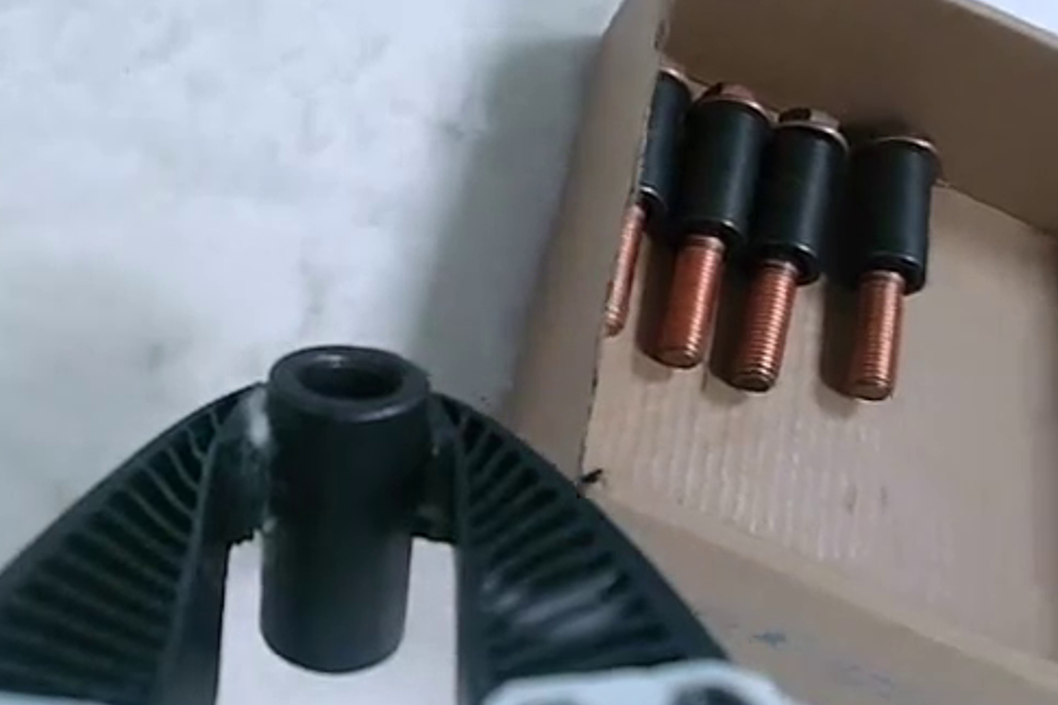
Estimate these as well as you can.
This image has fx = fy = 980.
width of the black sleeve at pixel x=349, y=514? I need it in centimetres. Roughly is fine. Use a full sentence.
For the black sleeve at pixel x=349, y=514, the width is 2 centimetres.
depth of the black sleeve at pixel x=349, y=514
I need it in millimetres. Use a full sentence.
Measured from the camera, the black sleeve at pixel x=349, y=514 is 122 millimetres away.
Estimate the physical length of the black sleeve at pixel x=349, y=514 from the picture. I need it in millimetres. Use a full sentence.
In real life, the black sleeve at pixel x=349, y=514 is about 43 millimetres long.
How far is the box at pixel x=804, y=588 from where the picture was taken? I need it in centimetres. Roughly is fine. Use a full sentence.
Relative to the camera, the box at pixel x=804, y=588 sits at a depth of 16 centimetres.
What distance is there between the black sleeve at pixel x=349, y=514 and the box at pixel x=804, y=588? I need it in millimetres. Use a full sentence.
The straight-line distance between the black sleeve at pixel x=349, y=514 and the box at pixel x=804, y=588 is 85 millimetres.
